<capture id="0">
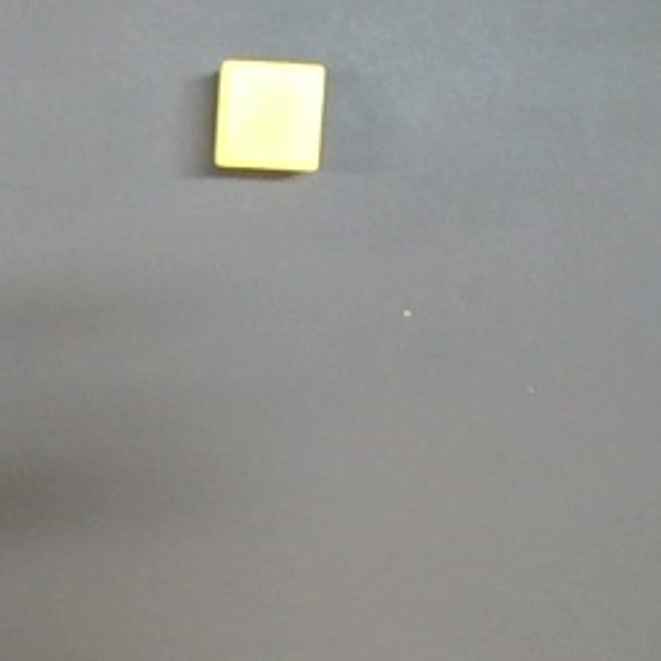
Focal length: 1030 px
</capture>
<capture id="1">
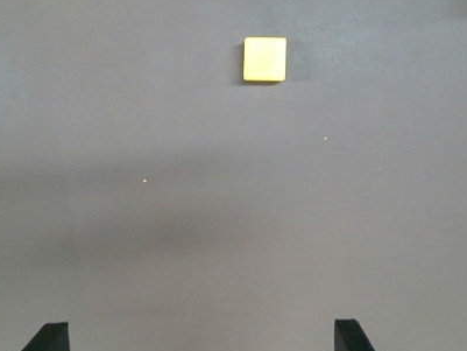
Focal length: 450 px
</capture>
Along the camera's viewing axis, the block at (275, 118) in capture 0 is 48.9 cm out.
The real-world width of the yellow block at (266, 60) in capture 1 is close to 5.2 cm.
